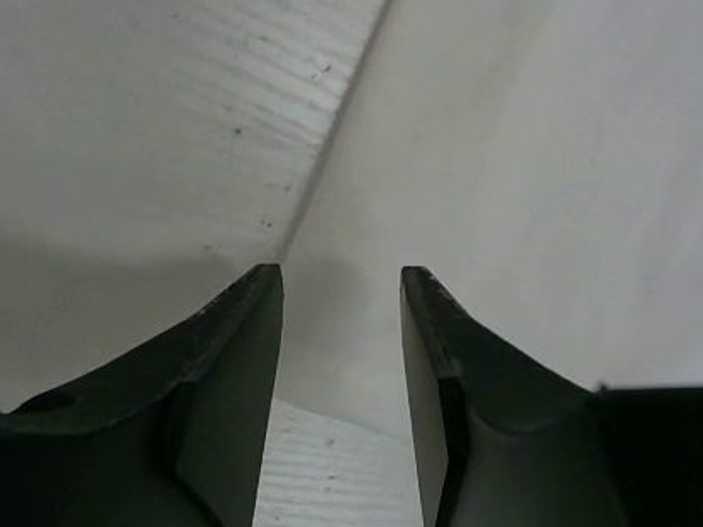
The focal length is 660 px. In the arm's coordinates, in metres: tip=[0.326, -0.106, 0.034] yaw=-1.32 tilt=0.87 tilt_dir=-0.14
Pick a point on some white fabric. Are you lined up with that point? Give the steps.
White fabric: at (629, 121)
Spot straight below the gripper: (299, 262)
Offset right in the picture: about 0.110 m
Offset up in the picture: about 0.038 m
Picture right, in the arm's axes = (cos(yaw), sin(yaw)) = (cos(-1.32), sin(-1.32)) = (0.248, -0.969)
Picture up, in the arm's axes = (-sin(yaw), cos(yaw)) = (0.969, 0.248)
Move = offset right * picture right + offset up * picture up = 0.110 * (0.248, -0.969) + 0.038 * (0.969, 0.248) = (0.064, -0.097) m
Target = tip + move = (0.326, -0.106) + (0.064, -0.097) = (0.390, -0.203) m
Distance to move = sqrt(0.064^2 + (-0.097)^2) = 0.116 m
Lined up (within 0.02 m)? 0.116 >= 0.02, so no
